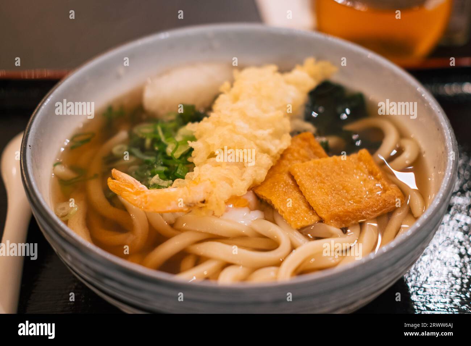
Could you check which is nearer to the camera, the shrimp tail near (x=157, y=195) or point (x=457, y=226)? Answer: The shrimp tail near (x=157, y=195), by the look of it.
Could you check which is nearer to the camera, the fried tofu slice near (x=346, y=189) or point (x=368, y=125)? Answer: The fried tofu slice near (x=346, y=189), by the look of it.
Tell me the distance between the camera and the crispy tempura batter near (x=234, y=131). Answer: Depth: 11.6 in.
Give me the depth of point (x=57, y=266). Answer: 11.4 in, roughly.
